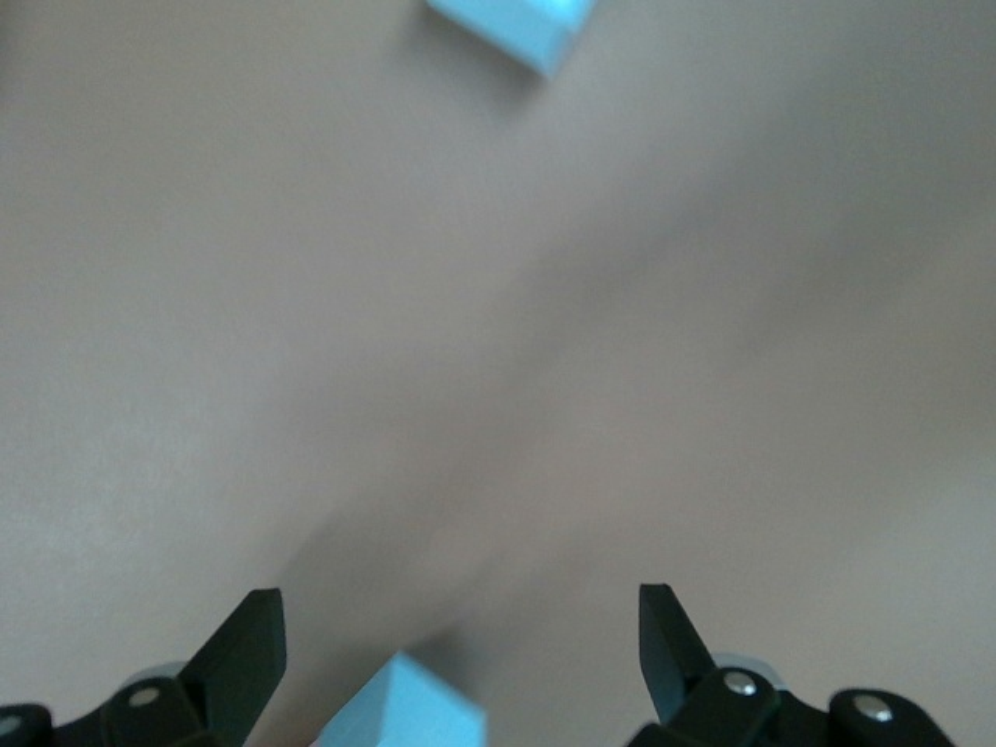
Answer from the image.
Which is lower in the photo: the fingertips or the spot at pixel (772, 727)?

In the photo, the spot at pixel (772, 727) appears lower than the fingertips.

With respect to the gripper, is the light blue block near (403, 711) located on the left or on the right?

Easy: left.

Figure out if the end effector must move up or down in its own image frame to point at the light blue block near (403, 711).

Down, toward the light blue block near (403, 711).

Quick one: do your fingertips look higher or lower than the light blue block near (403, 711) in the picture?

The fingertips are higher in the picture.

